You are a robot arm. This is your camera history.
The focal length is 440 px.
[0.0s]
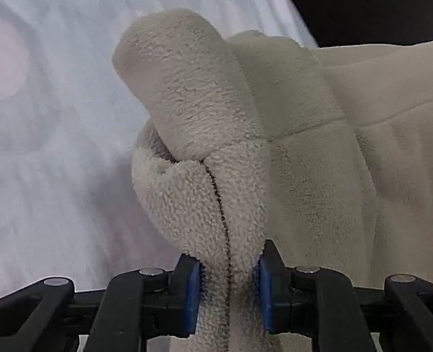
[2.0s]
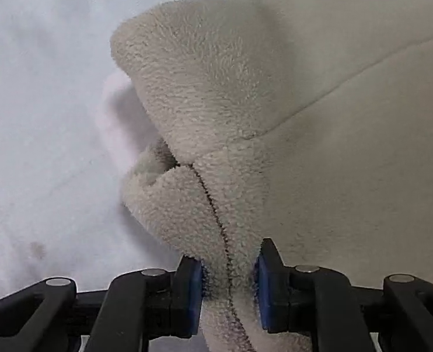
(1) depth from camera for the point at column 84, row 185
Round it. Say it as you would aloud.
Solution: seventeen centimetres
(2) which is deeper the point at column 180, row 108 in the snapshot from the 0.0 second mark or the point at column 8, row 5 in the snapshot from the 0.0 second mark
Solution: the point at column 8, row 5 in the snapshot from the 0.0 second mark
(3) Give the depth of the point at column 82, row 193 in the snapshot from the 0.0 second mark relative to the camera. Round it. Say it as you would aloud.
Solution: twenty-six centimetres
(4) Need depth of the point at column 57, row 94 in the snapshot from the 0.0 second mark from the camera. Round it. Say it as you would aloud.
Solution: twenty-seven centimetres
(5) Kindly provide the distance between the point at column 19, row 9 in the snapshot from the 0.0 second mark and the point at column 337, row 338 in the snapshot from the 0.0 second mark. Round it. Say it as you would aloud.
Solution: thirty centimetres
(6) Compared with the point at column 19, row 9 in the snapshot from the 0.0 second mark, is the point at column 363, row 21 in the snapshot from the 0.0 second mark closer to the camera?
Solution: no
